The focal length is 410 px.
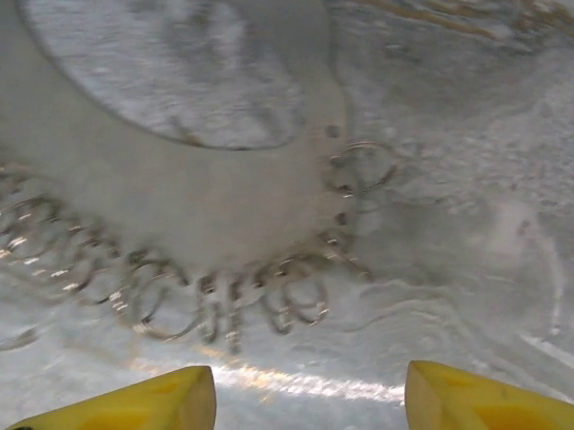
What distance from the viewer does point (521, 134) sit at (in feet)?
0.397

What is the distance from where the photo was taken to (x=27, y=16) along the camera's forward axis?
15.6cm

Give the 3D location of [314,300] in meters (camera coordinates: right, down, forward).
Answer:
(0.010, 0.029, 0.140)

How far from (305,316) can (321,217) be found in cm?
3.5

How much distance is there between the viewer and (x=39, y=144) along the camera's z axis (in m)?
0.159

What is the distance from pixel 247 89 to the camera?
0.456 feet

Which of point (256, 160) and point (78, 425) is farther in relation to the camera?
point (256, 160)

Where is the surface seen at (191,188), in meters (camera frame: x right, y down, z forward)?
(-0.033, -0.009, 0.147)

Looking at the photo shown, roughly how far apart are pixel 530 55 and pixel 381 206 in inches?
2.44

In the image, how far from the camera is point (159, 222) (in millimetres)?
151

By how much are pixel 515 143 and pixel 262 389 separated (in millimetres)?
118

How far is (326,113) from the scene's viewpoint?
0.134m

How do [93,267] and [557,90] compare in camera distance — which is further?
[93,267]

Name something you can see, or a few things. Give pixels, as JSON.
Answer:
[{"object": "keyring", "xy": [231, 191]}]

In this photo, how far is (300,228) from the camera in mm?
139

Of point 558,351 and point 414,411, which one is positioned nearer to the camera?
point 414,411

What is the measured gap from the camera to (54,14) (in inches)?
6.02

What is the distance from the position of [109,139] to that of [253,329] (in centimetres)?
8.6
